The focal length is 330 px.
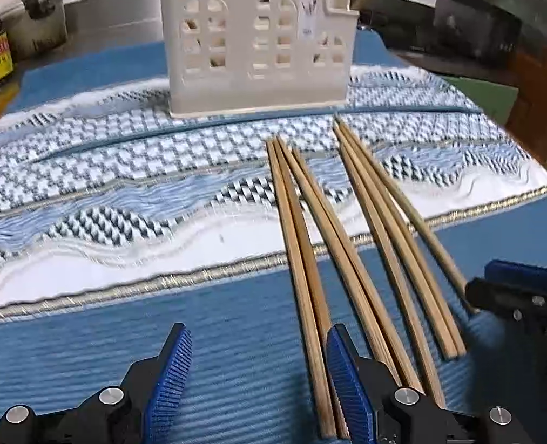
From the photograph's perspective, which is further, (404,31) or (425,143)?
(404,31)

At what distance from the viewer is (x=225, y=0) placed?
0.24 metres

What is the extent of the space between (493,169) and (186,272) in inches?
12.92

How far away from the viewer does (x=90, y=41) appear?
699 mm

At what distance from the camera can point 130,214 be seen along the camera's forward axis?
0.702 feet

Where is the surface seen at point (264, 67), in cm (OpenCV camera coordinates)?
(-0.7, -14.7, 29.3)

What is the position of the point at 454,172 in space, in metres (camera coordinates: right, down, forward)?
(0.176, -0.051, 0.287)

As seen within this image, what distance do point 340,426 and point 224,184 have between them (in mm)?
180

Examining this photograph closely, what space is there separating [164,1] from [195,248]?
21.4 cm

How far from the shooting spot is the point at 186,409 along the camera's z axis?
5.17 inches

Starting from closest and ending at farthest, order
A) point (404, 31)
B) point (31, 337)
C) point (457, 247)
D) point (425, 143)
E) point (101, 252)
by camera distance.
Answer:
point (31, 337) → point (101, 252) → point (457, 247) → point (425, 143) → point (404, 31)

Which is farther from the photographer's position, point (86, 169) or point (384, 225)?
point (86, 169)

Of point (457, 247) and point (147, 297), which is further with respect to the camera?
point (457, 247)

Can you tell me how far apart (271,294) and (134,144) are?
192 millimetres

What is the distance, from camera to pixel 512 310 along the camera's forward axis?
0.432 ft

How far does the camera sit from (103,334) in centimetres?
15.3

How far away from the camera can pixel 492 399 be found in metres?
0.14

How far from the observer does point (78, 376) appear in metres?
0.13

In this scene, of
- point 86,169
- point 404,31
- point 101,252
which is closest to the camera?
point 101,252

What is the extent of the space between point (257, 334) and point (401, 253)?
107 millimetres

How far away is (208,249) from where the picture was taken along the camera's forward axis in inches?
7.86

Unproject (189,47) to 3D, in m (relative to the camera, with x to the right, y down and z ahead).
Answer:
(-0.072, -0.157, 0.261)

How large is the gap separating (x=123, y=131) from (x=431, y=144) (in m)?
0.31
